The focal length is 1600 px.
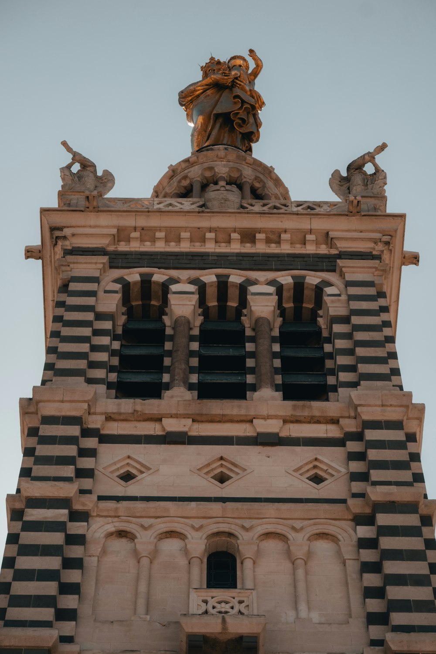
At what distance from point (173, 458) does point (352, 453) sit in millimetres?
2977

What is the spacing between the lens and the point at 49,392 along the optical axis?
2716cm

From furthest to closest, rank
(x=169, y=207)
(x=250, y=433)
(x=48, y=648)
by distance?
(x=169, y=207) → (x=250, y=433) → (x=48, y=648)

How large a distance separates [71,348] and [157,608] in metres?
6.90

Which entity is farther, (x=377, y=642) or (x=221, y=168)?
(x=221, y=168)

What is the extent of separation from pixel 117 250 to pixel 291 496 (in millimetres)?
8915

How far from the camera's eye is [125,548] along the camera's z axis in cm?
2480

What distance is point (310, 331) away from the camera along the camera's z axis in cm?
3123

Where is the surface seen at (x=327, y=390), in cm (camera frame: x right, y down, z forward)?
(199, 115, 2905)

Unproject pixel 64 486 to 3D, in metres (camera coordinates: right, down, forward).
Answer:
(-2.41, 2.51, 25.14)

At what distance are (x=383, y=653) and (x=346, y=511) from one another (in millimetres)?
3348

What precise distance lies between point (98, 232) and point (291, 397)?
6.11 meters

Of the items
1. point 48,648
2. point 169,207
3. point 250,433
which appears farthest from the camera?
point 169,207

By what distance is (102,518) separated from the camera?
25.2 meters

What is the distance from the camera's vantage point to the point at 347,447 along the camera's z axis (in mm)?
26797

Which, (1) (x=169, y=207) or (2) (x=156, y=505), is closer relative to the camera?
(2) (x=156, y=505)

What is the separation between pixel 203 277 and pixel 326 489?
297 inches

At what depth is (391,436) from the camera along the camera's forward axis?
87.5ft

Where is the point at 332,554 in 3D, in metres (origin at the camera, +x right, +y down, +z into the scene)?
(1.77, 3.52, 24.75)

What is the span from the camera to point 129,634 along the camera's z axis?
23.0 metres

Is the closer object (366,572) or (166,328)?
(366,572)

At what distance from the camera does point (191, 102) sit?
140 feet

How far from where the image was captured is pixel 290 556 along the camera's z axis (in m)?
24.6
